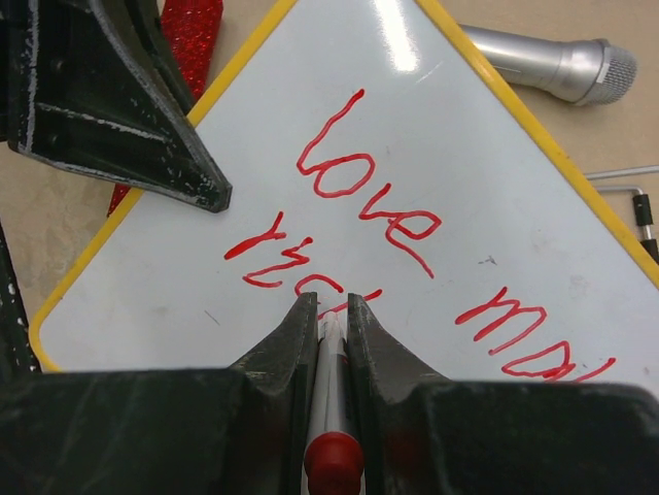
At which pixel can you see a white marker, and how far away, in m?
[332,356], 0.117 m

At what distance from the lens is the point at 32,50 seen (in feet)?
0.48

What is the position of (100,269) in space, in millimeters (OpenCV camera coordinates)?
(-124, 8, 210)

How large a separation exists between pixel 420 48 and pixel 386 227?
71 millimetres

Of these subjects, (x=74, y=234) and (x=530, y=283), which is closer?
(x=530, y=283)

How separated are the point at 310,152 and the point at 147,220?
3.50 inches

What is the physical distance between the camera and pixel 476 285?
0.18 metres

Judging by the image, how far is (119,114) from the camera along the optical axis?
0.17 m

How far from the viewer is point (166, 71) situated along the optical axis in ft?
0.57

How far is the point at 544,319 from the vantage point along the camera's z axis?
0.587 feet

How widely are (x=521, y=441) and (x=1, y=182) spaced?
1.232 ft

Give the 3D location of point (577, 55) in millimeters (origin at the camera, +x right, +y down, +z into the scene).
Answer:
(181, -150, 302)

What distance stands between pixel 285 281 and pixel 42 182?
22.7 centimetres

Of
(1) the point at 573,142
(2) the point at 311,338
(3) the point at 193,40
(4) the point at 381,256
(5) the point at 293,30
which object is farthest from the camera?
(1) the point at 573,142

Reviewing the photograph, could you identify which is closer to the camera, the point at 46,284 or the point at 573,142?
the point at 46,284

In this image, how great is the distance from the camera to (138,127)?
0.17m

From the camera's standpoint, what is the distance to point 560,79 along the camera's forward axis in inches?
12.22

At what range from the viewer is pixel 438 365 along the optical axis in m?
0.20
